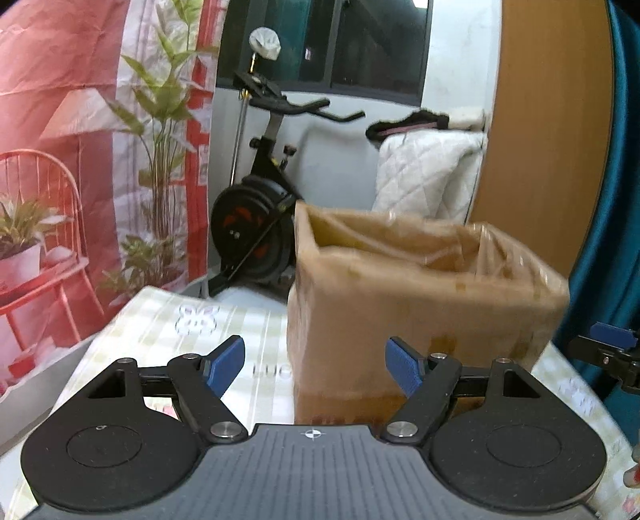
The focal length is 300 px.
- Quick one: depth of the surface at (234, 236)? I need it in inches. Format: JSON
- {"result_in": 55.2}
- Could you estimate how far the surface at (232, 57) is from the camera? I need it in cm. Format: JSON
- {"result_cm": 137.9}
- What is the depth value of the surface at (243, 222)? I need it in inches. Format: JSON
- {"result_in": 52.9}
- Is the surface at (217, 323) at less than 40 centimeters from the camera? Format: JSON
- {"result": false}
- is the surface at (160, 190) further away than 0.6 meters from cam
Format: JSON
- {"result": true}
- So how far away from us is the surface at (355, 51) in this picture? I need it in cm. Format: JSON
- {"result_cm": 122.7}
